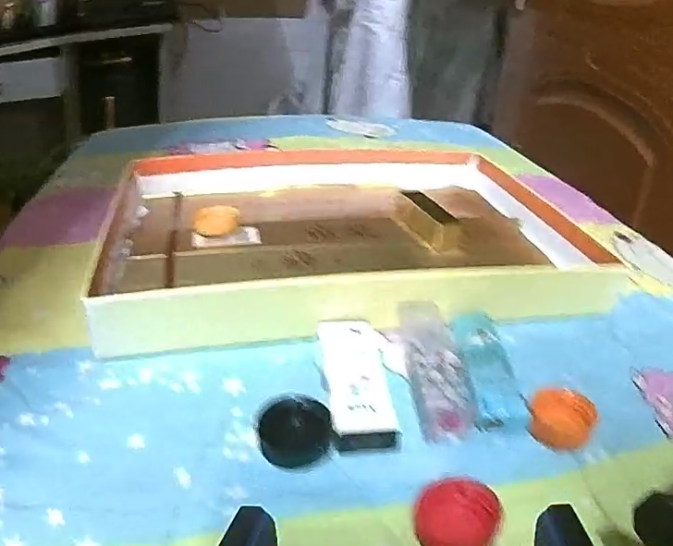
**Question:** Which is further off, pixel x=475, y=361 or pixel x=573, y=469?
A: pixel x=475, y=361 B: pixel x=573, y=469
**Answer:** A

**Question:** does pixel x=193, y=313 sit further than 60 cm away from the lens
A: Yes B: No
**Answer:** B

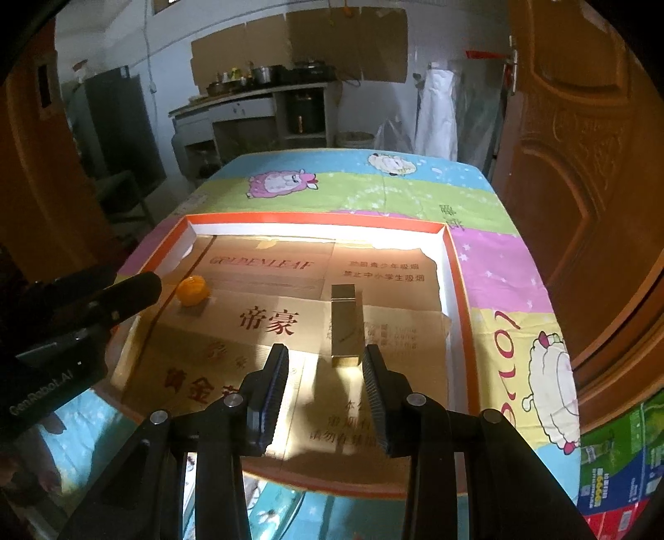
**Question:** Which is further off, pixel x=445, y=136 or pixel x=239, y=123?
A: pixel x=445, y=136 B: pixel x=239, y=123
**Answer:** B

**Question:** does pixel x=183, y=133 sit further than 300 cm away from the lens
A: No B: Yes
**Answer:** A

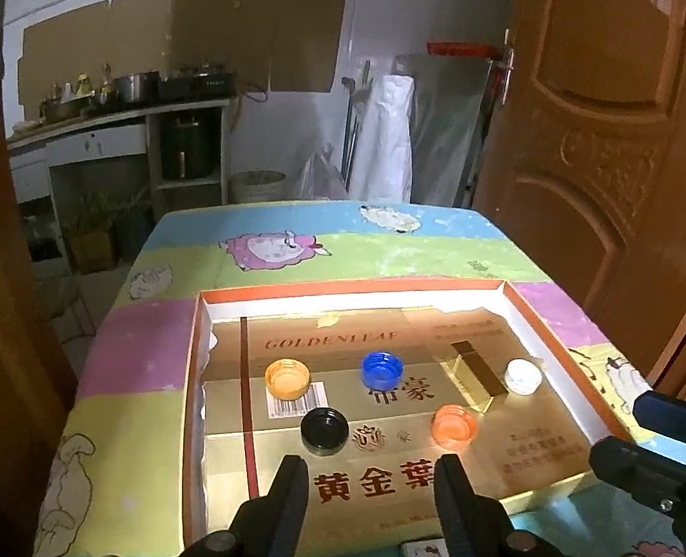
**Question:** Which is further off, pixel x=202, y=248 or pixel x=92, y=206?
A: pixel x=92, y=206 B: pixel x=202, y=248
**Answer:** A

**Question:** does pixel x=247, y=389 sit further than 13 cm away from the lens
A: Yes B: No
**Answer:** A

